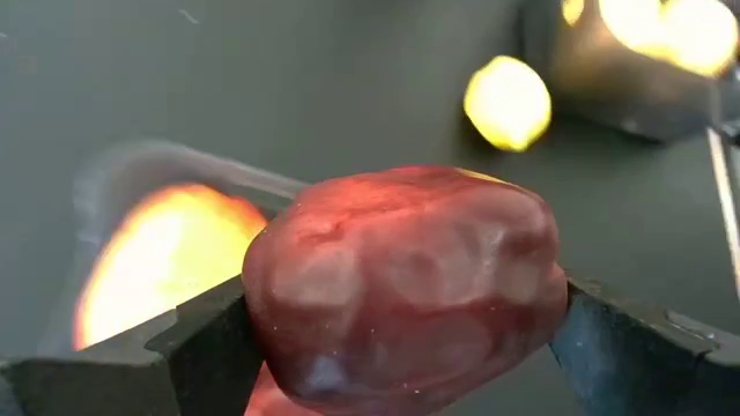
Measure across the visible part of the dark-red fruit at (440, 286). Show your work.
Real size ≈ 6.5 cm
Edge pixels: (250, 318), (560, 266)
Size in the image = √((560 − 250)² + (318 − 266)²) = 314 px
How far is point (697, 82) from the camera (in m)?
0.28
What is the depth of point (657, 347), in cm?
6.4
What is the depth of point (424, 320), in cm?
6.6
